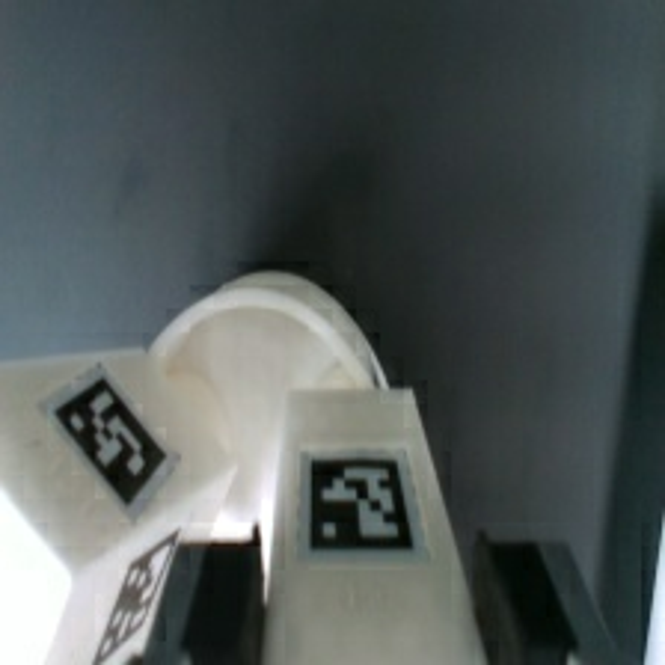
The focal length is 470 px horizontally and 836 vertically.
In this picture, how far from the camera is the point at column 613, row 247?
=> 157 millimetres
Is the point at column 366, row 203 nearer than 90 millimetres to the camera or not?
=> no
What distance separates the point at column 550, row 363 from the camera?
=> 162 millimetres
